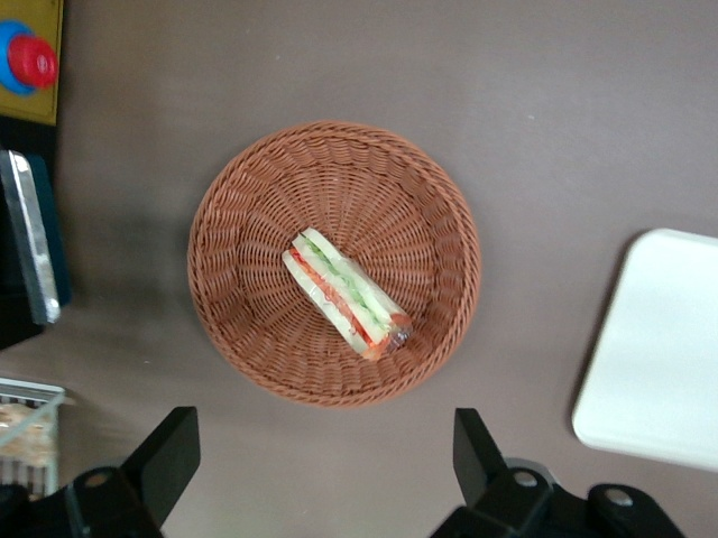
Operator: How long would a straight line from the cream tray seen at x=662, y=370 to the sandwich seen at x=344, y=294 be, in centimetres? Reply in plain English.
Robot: The real-world distance between the cream tray seen at x=662, y=370 and the sandwich seen at x=344, y=294 is approximately 39.0 cm.
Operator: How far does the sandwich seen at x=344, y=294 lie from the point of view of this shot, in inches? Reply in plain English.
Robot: The depth of the sandwich seen at x=344, y=294 is 15.6 in.
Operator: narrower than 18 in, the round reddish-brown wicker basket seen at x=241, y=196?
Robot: yes
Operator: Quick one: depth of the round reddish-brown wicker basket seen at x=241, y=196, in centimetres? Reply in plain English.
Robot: Along the camera's viewing axis, the round reddish-brown wicker basket seen at x=241, y=196 is 44.4 cm out.
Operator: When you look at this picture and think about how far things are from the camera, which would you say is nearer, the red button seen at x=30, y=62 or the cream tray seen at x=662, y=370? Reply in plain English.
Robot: Comparing the red button seen at x=30, y=62 with the cream tray seen at x=662, y=370, the nearer to the camera is the red button.
